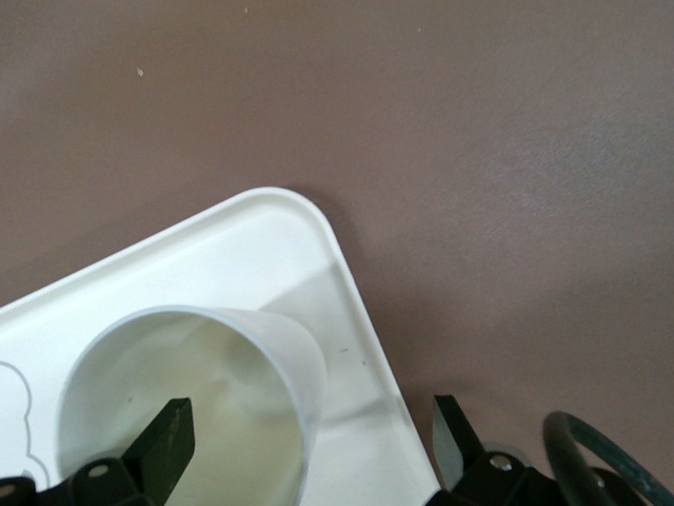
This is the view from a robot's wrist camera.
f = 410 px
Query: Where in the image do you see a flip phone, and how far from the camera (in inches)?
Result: Can't see any flip phone.
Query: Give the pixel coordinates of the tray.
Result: column 264, row 242
